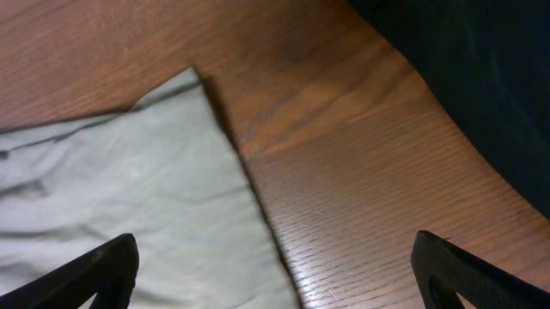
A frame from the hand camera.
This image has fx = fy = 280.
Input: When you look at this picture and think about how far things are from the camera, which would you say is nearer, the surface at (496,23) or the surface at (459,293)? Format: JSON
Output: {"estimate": "surface at (459,293)"}
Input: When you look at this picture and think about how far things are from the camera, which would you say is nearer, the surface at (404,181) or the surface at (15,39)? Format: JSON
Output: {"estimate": "surface at (404,181)"}
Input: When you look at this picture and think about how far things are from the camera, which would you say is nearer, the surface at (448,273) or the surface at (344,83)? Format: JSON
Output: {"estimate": "surface at (448,273)"}
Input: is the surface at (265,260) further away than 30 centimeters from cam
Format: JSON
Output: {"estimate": false}
